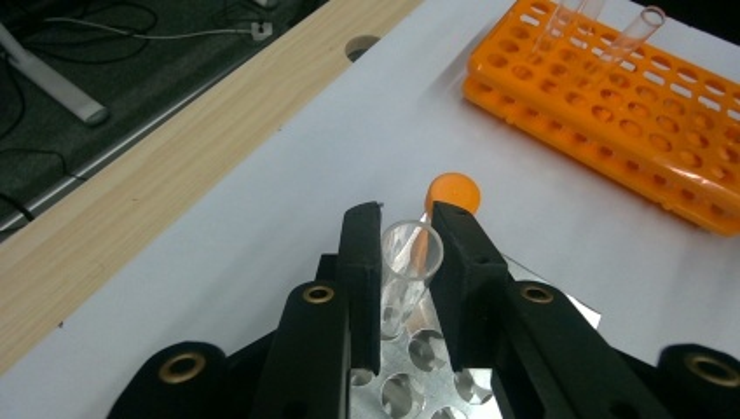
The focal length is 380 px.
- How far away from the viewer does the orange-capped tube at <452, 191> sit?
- approx. 149 mm
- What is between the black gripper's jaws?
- A clear, open-topped tube is between the gripper's jaws.
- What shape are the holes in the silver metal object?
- The holes are round.
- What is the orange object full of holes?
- A test tube rack
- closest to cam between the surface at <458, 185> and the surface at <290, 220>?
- the surface at <458, 185>
